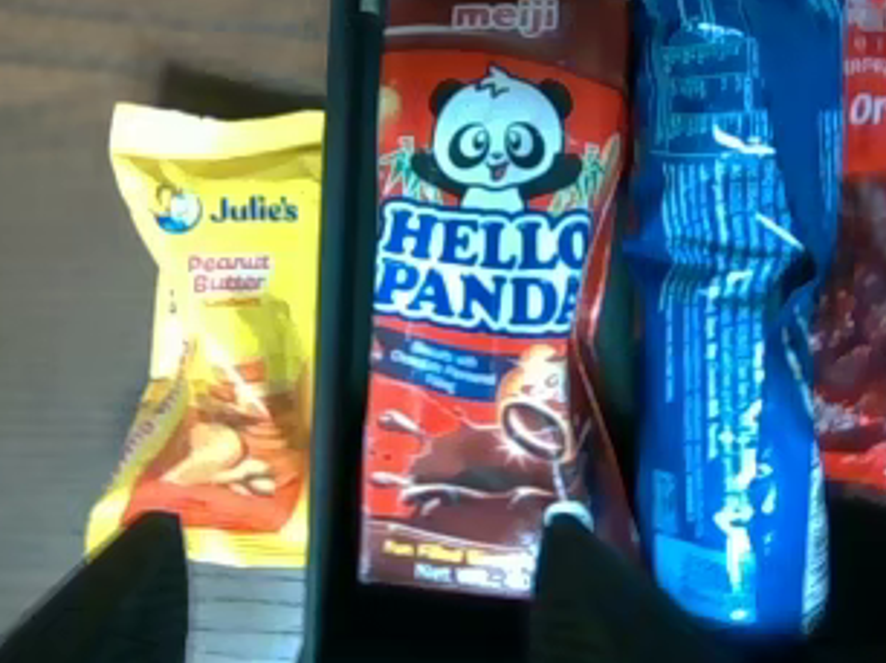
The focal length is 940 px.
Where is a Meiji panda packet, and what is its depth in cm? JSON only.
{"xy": [502, 102], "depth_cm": 19.8}
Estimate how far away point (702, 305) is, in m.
0.199
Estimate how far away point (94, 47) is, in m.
0.274
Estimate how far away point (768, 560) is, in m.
0.201
